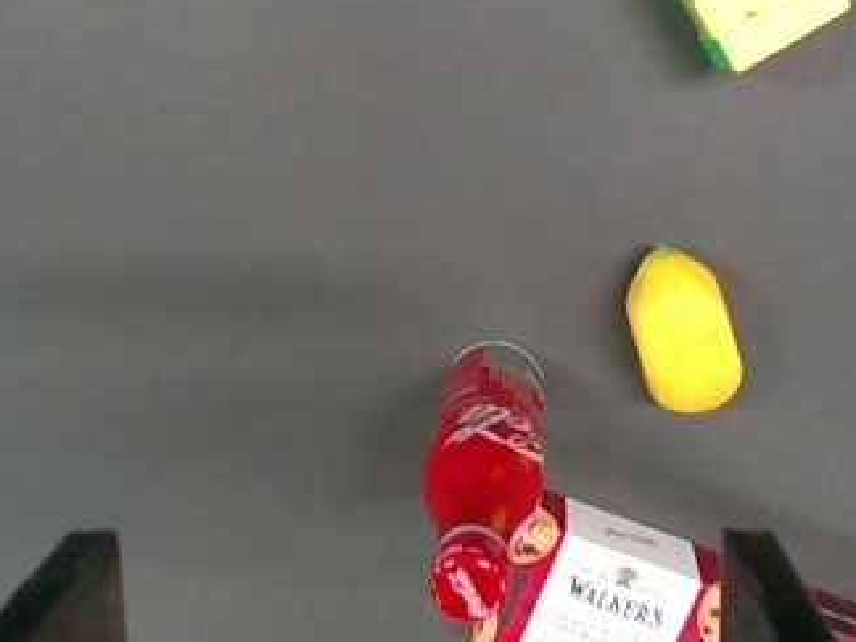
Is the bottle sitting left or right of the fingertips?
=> right
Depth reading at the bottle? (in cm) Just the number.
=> 40.4
